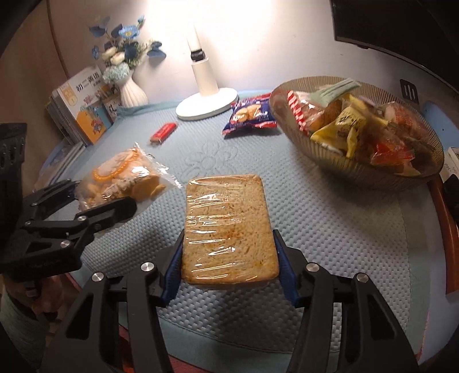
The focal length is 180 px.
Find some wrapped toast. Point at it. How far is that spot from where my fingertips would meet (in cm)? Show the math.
Where the fingertips would meet: pixel (230, 237), depth: about 12.9 cm
Wrapped toast: pixel (228, 227), depth: about 10.1 cm
Ahead = object depth - fingertip depth = 10.1 - 12.9 = -2.8 cm
Right of the fingertips: about -0.2 cm
Down from the fingertips: about -1.4 cm
Straight-line distance = sqrt(ahead^2 + right^2 + down^2) = sqrt((-2.8)^2 + (-0.2)^2 + (-1.4)^2) = 3.1 cm
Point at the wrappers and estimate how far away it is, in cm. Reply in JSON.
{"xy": [351, 126], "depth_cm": 12.9}
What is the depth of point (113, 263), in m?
0.175
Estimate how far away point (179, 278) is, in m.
0.085
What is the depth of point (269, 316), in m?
0.113
